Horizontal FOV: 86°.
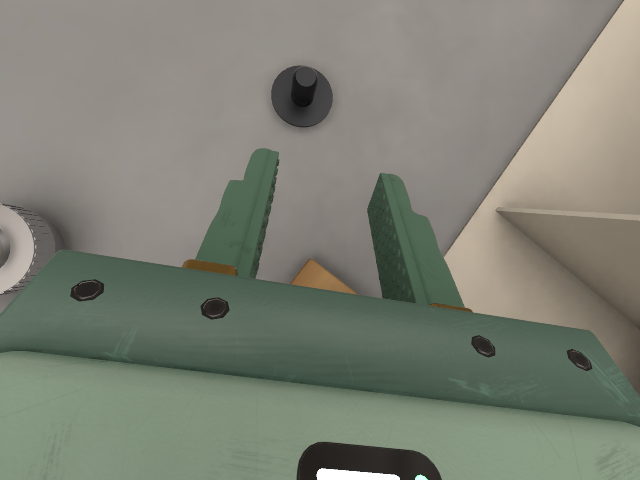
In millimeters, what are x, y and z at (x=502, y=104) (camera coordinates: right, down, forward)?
(122, -91, 230)

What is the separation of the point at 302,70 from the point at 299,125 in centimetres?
3.2

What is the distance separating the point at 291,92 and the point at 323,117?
24mm

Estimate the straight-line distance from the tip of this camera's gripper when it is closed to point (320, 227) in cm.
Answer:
6.3

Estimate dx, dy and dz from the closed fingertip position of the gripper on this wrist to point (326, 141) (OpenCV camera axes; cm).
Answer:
(0.2, -3.6, 6.3)

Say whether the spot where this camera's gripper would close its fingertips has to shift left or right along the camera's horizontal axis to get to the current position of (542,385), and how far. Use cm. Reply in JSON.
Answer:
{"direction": "right", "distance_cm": 3.7}

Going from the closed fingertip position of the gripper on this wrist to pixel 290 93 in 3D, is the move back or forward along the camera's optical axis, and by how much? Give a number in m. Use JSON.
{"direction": "forward", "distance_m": 0.058}

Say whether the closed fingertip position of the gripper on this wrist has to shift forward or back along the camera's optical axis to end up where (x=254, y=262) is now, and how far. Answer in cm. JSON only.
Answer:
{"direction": "back", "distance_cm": 5.8}

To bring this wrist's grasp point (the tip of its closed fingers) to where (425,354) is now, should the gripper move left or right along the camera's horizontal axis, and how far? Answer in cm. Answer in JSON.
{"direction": "right", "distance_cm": 1.6}

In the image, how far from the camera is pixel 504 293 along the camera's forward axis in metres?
0.222

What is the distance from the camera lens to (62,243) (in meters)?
0.189

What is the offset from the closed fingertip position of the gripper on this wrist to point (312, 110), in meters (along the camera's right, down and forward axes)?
(-0.007, -0.053, 0.059)

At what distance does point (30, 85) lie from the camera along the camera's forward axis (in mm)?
192

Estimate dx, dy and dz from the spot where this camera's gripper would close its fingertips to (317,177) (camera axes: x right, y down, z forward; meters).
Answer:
(-0.004, -0.013, 0.061)

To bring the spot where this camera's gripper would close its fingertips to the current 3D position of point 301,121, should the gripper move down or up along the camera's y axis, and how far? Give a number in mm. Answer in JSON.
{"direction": "up", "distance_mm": 46}

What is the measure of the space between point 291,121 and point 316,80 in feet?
0.097

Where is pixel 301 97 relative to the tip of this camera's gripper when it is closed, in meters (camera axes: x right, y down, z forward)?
(-0.013, -0.056, 0.046)

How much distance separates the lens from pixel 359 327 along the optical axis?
6.3 centimetres

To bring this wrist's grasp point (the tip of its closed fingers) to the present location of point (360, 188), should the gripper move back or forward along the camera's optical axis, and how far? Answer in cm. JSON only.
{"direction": "forward", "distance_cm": 6.4}

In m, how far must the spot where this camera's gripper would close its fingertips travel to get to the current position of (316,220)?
0.062
